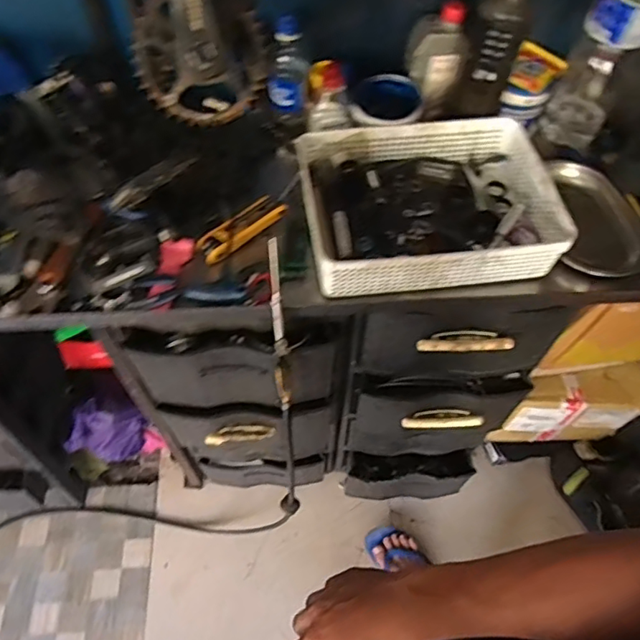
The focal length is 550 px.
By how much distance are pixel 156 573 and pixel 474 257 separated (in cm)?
110.8

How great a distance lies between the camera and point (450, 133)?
0.821 metres

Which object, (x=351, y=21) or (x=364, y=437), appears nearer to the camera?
(x=351, y=21)

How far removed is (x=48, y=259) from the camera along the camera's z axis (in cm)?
71.6

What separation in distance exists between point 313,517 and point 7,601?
73.8cm

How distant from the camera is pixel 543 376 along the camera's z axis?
3.643 ft

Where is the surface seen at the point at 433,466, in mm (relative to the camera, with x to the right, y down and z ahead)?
(281, 363, 1367)

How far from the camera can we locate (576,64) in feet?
2.663

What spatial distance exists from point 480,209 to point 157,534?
109.6cm

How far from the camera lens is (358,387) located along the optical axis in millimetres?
967

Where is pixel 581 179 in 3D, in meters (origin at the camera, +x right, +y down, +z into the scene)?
(0.400, -0.216, 0.841)

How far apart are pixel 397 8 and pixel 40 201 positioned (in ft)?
1.936

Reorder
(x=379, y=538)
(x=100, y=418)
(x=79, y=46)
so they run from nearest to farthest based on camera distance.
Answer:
(x=79, y=46) → (x=100, y=418) → (x=379, y=538)

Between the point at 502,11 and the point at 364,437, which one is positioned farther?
the point at 364,437

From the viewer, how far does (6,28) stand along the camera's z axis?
0.768 metres

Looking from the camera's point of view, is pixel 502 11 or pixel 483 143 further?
pixel 483 143

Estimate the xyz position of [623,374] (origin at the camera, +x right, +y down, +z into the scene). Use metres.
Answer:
(0.625, 0.113, 1.133)

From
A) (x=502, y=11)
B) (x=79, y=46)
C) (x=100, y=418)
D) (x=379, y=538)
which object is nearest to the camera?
(x=502, y=11)

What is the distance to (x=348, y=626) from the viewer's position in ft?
1.526

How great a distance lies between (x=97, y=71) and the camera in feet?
2.691

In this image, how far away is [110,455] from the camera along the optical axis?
1290 millimetres

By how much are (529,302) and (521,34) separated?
357 millimetres

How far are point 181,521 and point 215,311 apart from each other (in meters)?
0.859
